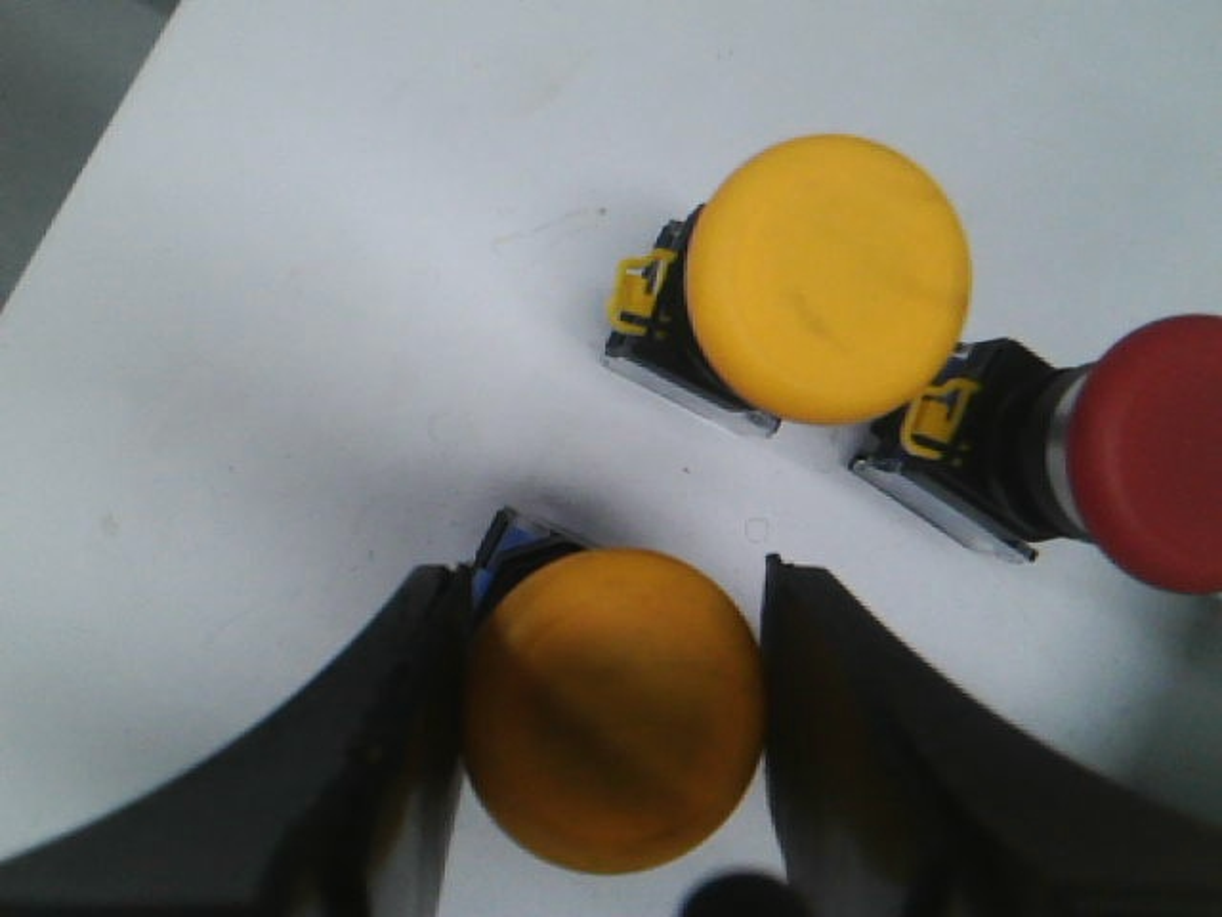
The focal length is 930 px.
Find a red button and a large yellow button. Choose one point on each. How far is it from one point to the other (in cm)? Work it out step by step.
Red button: pixel (1142, 440), depth ≈ 12.5 cm
Large yellow button: pixel (613, 744), depth ≈ 10.6 cm
Offset across the image ≈ 7.8 cm
Depth offset = 12.5 − 10.6 = 1.9 cm
Distance = √(offset across the image² + depth offset²) = √(7.8² + 1.9²) = 8.0 cm
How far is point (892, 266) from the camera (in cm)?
12.2
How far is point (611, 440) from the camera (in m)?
0.191
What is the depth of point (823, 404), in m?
0.121
